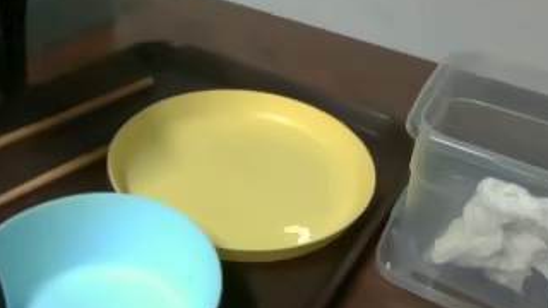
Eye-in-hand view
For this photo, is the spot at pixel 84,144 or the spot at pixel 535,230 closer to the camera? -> The spot at pixel 535,230
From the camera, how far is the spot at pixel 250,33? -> 627 mm
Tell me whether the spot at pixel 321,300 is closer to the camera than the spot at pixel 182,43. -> Yes
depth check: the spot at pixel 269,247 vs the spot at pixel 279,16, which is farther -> The spot at pixel 279,16
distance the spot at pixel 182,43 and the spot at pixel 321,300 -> 324 mm
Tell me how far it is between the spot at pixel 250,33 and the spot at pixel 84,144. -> 275 mm
